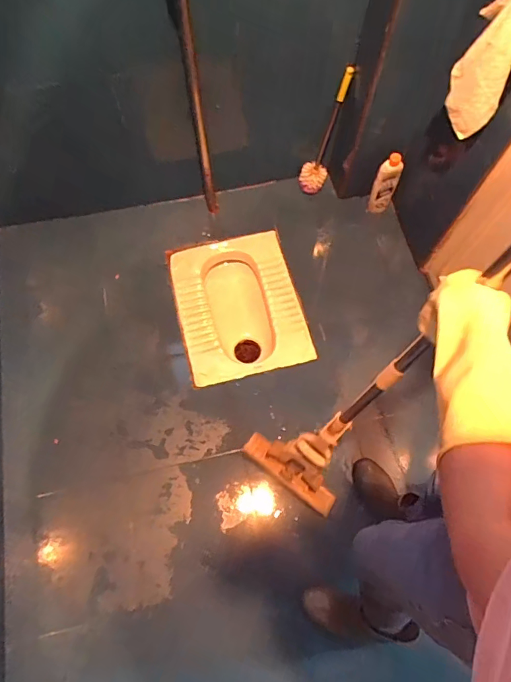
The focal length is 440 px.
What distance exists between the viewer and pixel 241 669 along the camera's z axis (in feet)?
3.598

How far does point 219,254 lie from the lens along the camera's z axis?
152.3cm

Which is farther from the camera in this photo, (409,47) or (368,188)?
(368,188)

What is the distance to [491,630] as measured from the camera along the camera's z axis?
0.782 feet

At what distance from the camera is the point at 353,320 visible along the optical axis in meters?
1.743

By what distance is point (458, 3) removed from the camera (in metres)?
1.005

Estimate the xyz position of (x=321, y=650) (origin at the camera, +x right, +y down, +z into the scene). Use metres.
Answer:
(0.167, 0.777, 1.103)

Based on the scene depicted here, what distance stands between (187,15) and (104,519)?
4.223 feet

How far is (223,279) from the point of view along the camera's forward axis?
167.7cm

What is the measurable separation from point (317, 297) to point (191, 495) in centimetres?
91.9

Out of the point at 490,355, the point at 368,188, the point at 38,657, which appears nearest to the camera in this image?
the point at 490,355

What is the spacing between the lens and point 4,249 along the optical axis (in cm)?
143.2

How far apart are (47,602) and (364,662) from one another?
800 millimetres

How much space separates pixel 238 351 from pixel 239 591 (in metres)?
0.751

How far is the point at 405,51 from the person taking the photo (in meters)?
1.159

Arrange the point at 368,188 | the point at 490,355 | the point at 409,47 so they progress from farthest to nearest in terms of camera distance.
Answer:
the point at 368,188 → the point at 409,47 → the point at 490,355

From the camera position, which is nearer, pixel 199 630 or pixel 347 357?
pixel 199 630

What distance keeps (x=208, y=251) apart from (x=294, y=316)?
381 millimetres

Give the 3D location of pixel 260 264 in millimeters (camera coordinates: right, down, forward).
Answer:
(17, -265, 1516)

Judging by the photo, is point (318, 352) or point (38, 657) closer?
point (38, 657)

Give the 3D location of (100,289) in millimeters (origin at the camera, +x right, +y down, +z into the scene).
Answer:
(-539, -180, 1528)

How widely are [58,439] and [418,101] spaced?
146.4 centimetres

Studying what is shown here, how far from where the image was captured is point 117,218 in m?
1.586
